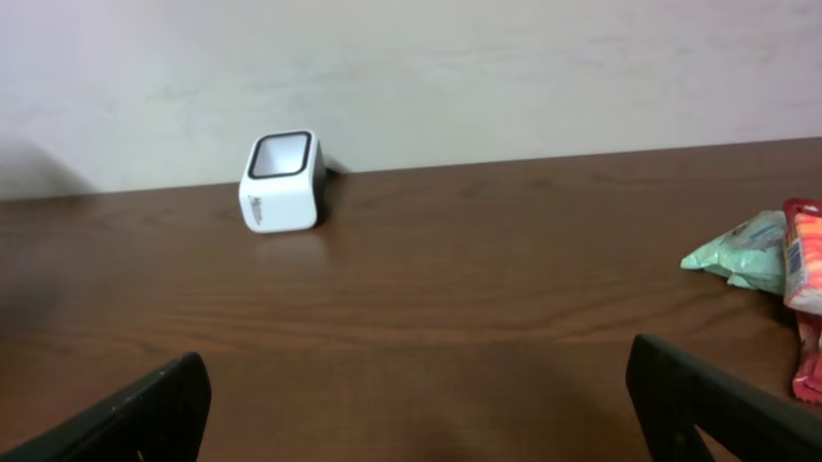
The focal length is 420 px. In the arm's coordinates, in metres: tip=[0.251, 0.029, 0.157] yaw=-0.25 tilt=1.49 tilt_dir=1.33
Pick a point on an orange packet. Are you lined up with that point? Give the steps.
Orange packet: pixel (805, 295)
Going straight down, the gripper lands: below the picture
Error right in the picture ≈ 0.241 m
Error up in the picture ≈ 0.145 m
Picture right, in the arm's axes = (cos(yaw), sin(yaw)) = (cos(-0.25), sin(-0.25)) = (0.969, -0.247)
Picture up, in the arm's axes = (-sin(yaw), cos(yaw)) = (0.247, 0.969)
Move = error right × picture right + error up × picture up = 0.241 × (0.969, -0.247) + 0.145 × (0.247, 0.969) = (0.269, 0.081) m
Target = tip + move = (0.251, 0.029) + (0.269, 0.081) = (0.520, 0.110) m
Distance to move = √(0.269² + 0.081²) = 0.281 m
Lined up (within 0.02 m)? 0.281 ≥ 0.02, so no
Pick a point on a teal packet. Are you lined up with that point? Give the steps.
Teal packet: pixel (739, 252)
Going straight down, the gripper lands: below the picture
Error right in the picture ≈ 0.254 m
Error up in the picture ≈ 0.219 m
Picture right, in the arm's axes = (cos(yaw), sin(yaw)) = (cos(-0.25), sin(-0.25)) = (0.969, -0.247)
Picture up, in the arm's axes = (-sin(yaw), cos(yaw)) = (0.247, 0.969)
Move = error right × picture right + error up × picture up = 0.254 × (0.969, -0.247) + 0.219 × (0.247, 0.969) = (0.300, 0.149) m
Target = tip + move = (0.251, 0.029) + (0.300, 0.149) = (0.551, 0.178) m
Distance to move = √(0.300² + 0.149²) = 0.335 m
Lined up (within 0.02 m)? 0.335 ≥ 0.02, so no
